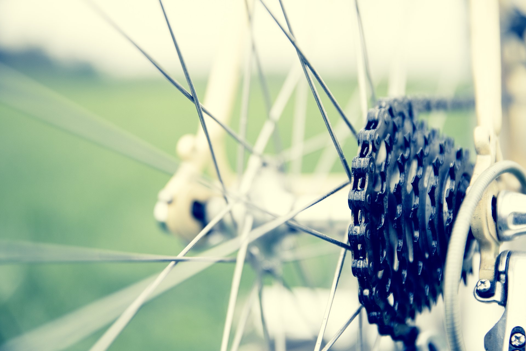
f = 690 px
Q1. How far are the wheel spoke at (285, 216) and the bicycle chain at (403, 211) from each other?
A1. 6.8 cm.

